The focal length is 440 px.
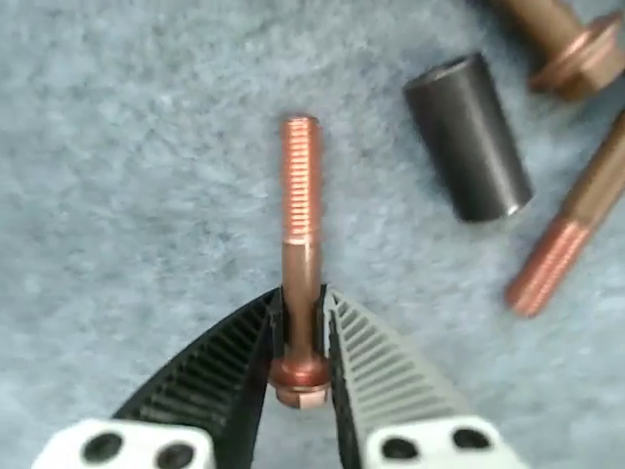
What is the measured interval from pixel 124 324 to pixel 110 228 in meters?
0.03

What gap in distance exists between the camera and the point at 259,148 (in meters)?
0.11

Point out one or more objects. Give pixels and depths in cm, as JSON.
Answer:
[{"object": "copper-coloured threaded metal bolt", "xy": [300, 215], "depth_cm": 10.8}]

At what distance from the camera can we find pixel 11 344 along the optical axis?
0.13 metres

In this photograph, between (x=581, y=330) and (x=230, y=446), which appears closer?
(x=230, y=446)

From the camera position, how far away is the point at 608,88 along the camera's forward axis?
0.10 metres

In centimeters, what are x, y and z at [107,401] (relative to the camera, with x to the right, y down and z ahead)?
(-6.4, 5.2, 13.8)

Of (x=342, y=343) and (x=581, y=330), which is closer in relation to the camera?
(x=342, y=343)

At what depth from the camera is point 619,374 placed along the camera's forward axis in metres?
0.13

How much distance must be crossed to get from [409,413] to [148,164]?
84mm

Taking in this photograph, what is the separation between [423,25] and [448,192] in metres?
0.04

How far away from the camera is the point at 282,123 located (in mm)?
105

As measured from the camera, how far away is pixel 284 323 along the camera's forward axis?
0.394ft

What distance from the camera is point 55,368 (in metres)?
0.14

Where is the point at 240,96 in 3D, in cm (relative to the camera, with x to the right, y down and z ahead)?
(-1.7, -3.3, 10.5)

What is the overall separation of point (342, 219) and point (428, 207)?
22mm

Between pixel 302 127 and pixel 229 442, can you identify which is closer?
pixel 229 442

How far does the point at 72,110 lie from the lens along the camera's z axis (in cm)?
10.8
